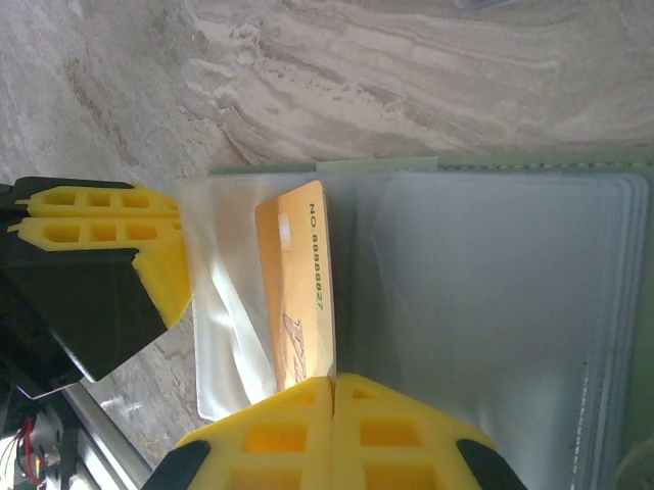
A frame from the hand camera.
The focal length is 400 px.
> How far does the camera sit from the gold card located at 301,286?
10.6 centimetres.
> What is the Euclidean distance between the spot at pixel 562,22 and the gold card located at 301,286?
8.5 centimetres.
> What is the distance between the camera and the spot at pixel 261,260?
13.1 centimetres.
